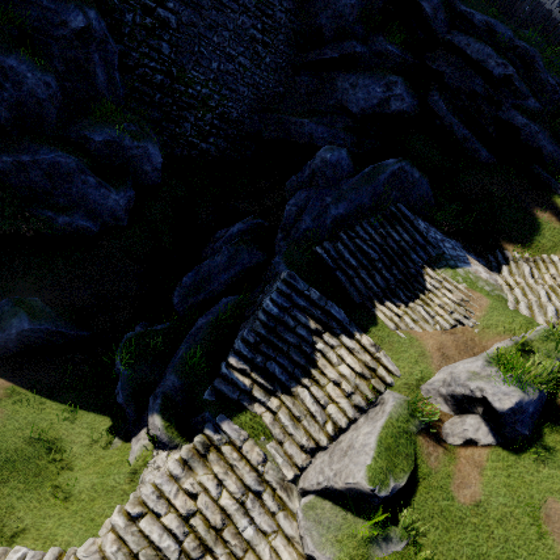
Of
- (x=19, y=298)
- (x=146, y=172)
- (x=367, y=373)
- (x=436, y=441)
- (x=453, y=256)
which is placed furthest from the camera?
(x=146, y=172)

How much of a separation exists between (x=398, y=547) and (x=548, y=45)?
19.6 meters

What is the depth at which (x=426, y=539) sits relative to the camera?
27.0ft

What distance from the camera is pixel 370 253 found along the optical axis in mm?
13311

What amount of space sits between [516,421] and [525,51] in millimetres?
14130

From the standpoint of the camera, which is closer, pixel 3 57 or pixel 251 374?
pixel 251 374

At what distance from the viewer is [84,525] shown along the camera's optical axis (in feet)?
27.2

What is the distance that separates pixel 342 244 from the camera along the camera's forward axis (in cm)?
1353

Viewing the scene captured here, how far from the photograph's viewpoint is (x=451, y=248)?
14541mm

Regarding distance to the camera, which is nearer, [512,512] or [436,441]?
[512,512]

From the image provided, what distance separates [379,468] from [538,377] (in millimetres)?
4328

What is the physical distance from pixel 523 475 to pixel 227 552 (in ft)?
21.1

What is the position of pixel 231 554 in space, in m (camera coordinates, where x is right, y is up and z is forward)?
(-0.94, -5.32, 8.17)

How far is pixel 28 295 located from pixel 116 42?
9.50m

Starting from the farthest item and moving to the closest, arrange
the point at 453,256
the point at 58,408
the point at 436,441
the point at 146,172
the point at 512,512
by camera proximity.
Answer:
1. the point at 146,172
2. the point at 453,256
3. the point at 58,408
4. the point at 436,441
5. the point at 512,512

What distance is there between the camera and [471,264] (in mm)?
14321

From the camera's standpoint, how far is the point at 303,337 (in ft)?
36.1

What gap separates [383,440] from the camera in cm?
895

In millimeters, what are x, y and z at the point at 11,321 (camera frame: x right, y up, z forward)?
(-8007, -1251, 12374)

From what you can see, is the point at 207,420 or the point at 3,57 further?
the point at 3,57

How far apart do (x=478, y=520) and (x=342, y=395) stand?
3.66 metres

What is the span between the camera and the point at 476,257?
1548 centimetres

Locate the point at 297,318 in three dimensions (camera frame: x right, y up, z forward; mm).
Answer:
(448, -1001, 11056)
